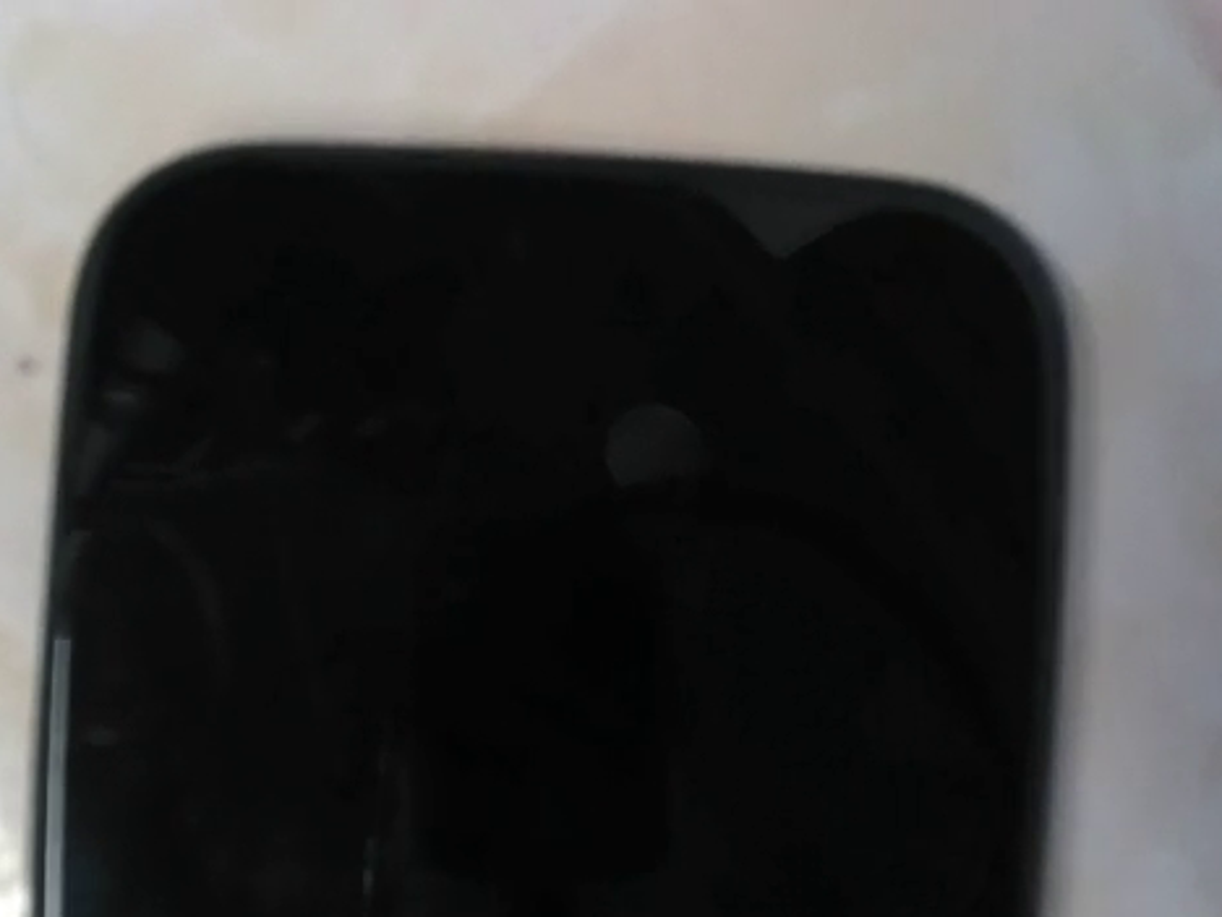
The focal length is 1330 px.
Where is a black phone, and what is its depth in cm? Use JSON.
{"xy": [554, 578], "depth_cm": 8.9}
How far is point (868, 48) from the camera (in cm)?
9.4
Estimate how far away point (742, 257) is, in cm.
9.1
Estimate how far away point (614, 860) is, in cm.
8.8
